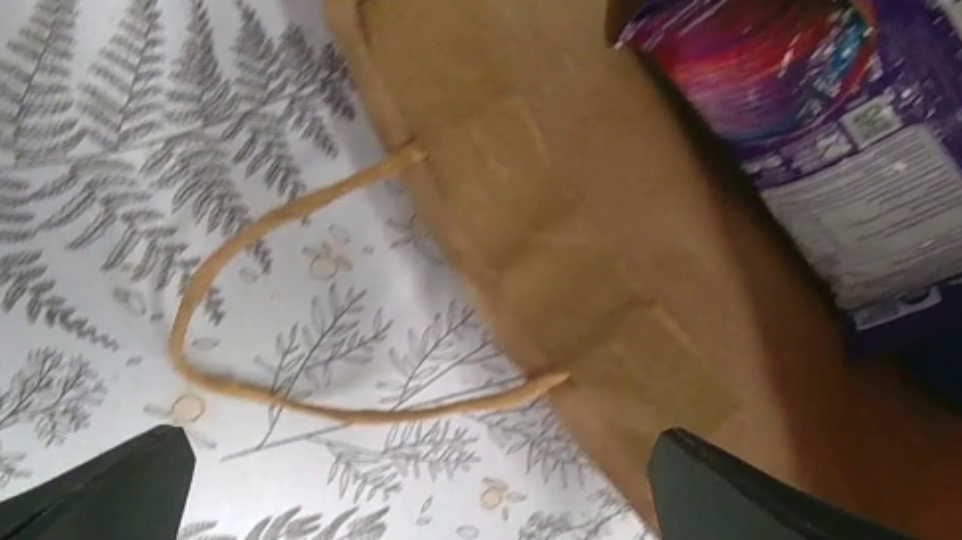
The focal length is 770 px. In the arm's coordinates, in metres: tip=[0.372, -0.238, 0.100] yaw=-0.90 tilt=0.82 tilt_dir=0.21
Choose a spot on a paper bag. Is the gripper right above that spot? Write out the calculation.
Paper bag: pixel (552, 199)
Spot straight below the gripper: (291, 364)
Offset right in the picture ≈ 0.073 m
Offset up in the picture ≈ 0.049 m
Picture right, in the arm's axes = (cos(yaw), sin(yaw)) = (cos(-0.90), sin(-0.90)) = (0.622, -0.783)
Picture up, in the arm's axes = (-sin(yaw), cos(yaw)) = (0.783, 0.622)
Move = offset right × picture right + offset up × picture up = 0.073 × (0.622, -0.783) + 0.049 × (0.783, 0.622) = (0.084, -0.027) m
New position = tip + move = (0.372, -0.238) + (0.084, -0.027) = (0.456, -0.265) m
Length of the move = √(0.084² + (-0.027)²) = 0.088 m
Lined up (within 0.02 m)? 0.088 ≥ 0.02, so no
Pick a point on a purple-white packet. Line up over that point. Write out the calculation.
Purple-white packet: pixel (869, 122)
Spot straight below the gripper: (291, 364)
Offset right in the picture ≈ 0.155 m
Offset up in the picture ≈ 0.073 m
Picture right, in the arm's axes = (cos(yaw), sin(yaw)) = (cos(-0.90), sin(-0.90)) = (0.622, -0.783)
Picture up, in the arm's axes = (-sin(yaw), cos(yaw)) = (0.783, 0.622)
Move = offset right × picture right + offset up × picture up = 0.155 × (0.622, -0.783) + 0.073 × (0.783, 0.622) = (0.154, -0.076) m
New position = tip + move = (0.372, -0.238) + (0.154, -0.076) = (0.526, -0.314) m
Length of the move = √(0.154² + (-0.076)²) = 0.172 m
Lined up already (within 0.02 m)? 0.172 ≥ 0.02, so no
